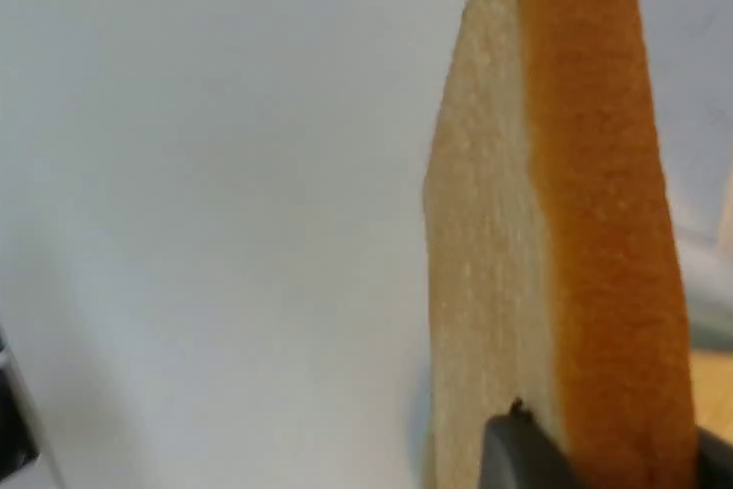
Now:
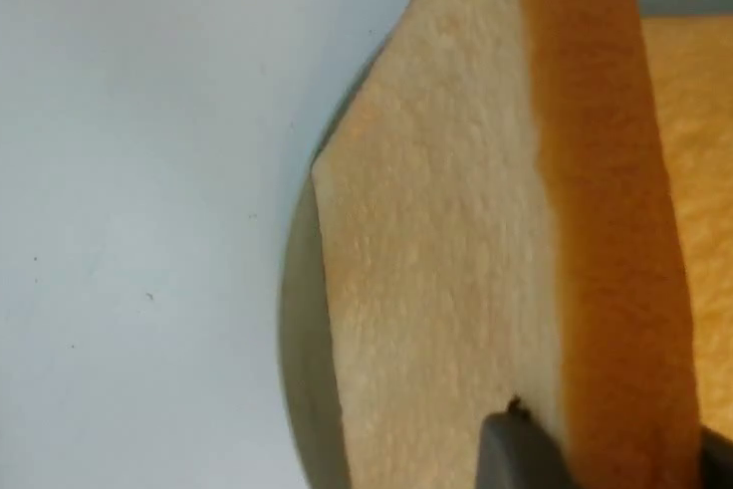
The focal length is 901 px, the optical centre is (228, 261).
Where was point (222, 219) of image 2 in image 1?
[351, 403]
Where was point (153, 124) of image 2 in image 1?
[310, 341]
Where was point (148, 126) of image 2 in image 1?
[306, 341]
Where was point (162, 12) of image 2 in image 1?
[325, 279]
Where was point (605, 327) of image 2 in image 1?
moved
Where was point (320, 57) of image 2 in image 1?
[427, 328]
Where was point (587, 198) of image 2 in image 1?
moved
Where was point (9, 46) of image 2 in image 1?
[204, 270]
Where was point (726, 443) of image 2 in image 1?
on the gripper
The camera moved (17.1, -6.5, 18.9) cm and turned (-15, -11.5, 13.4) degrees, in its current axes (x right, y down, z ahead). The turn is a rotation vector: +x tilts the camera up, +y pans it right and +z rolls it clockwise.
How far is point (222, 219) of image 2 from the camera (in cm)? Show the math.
In image 1: (351, 403)
Lens distortion: small
Corrected for the turn = (351, 403) rotated by (15, 11.5, -13.4) degrees = (545, 112)
Parallax in x = 545 - 222 = 323 px
Pixels from centre = 545 - 228 = 317 px
Depth = (focal length * move right - pixels from centre * move ahead) / parallax = (901 * 17.1 - 317 * 18.9) / 323 = (15407.1 - 5991.3) / 323 = 9415.8 / 323 = 29.2 cm
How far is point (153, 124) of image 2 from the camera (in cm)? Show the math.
In image 1: (310, 341)
Lens distortion: small
Corrected for the turn = (310, 341) rotated by (15, 11.5, -13.4) degrees = (489, 58)
Parallax in x = 489 - 153 = 336 px
Pixels from centre = 489 - 228 = 261 px
Depth = (focal length * move right - pixels from centre * move ahead) / parallax = (901 * 17.1 - 261 * 18.9) / 336 = (15407.1 - 4932.9) / 336 = 10474.2 / 336 = 31.2 cm
